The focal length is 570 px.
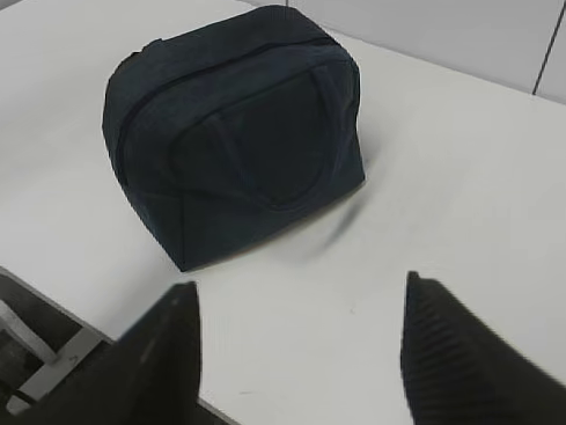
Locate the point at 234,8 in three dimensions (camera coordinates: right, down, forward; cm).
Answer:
(-8.1, -34.2, 95.5)

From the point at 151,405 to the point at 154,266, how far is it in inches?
19.53

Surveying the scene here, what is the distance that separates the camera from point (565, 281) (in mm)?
543

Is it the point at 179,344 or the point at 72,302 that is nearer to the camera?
the point at 179,344

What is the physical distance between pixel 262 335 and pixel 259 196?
126mm

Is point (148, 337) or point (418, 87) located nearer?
point (148, 337)

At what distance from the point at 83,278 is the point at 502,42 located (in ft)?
1.964

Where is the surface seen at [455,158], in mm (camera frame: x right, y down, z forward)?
(210, -66, 682)

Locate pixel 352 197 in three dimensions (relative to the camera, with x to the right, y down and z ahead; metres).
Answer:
(0.079, -0.017, 0.640)

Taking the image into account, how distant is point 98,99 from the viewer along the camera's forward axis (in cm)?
77.8

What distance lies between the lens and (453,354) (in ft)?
0.293

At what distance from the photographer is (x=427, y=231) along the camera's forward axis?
1.964 ft

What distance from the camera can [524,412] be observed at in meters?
0.072

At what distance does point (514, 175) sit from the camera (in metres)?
0.655

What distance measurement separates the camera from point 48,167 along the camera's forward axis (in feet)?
2.226

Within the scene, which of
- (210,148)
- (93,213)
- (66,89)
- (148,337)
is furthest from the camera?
(66,89)

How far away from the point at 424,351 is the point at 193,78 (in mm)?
417

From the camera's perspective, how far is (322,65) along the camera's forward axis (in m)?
0.501

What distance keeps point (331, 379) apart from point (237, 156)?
0.204 metres

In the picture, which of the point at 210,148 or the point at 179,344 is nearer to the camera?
the point at 179,344

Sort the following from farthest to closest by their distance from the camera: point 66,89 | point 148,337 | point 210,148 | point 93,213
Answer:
1. point 66,89
2. point 93,213
3. point 210,148
4. point 148,337

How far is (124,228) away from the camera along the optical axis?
1.990 feet

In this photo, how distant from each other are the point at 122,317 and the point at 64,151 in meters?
0.267
